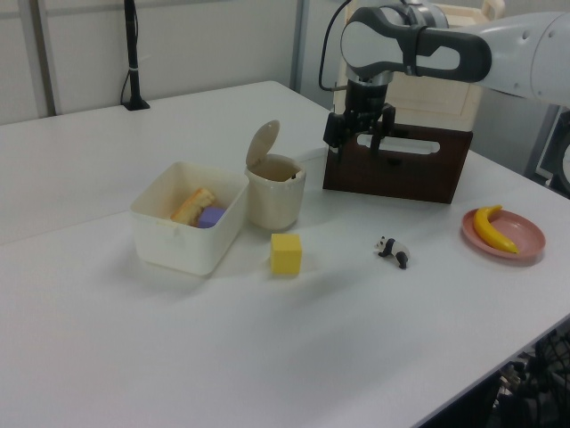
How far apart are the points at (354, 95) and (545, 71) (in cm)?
39.5
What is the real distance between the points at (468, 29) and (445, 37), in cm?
2.8
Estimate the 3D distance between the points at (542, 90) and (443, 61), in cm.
13.1
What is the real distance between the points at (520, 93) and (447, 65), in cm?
9.9
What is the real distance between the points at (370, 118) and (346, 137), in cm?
5.9
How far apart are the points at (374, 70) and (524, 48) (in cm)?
22.2
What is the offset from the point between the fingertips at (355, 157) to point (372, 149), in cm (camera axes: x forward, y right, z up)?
1.4, 3.6, 1.8
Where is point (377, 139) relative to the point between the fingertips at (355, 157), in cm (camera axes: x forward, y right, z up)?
-0.6, 4.2, 3.5
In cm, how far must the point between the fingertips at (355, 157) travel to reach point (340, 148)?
6.1
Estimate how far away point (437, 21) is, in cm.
84.3
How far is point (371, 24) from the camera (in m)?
0.793
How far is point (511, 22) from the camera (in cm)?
68.3
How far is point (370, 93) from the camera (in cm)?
97.7
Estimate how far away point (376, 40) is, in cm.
78.9
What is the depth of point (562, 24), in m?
0.634
